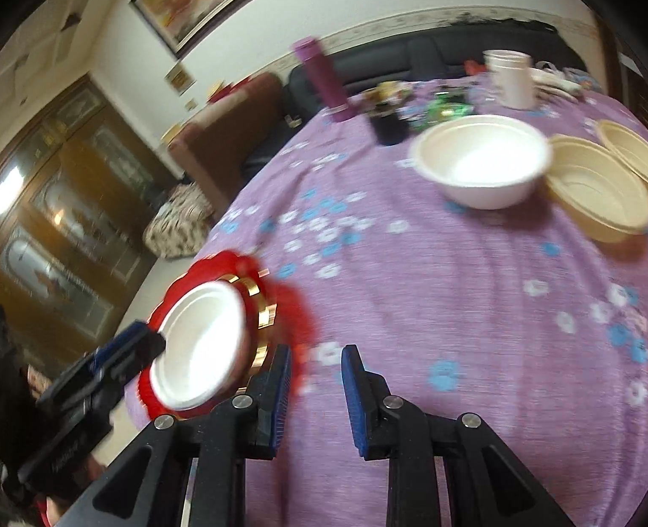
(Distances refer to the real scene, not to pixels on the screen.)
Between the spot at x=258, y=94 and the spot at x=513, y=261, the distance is 175 cm.
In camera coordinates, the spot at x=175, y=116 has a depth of 216 cm.
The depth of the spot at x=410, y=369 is 17 cm.
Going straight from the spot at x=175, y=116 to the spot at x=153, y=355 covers 302 cm.
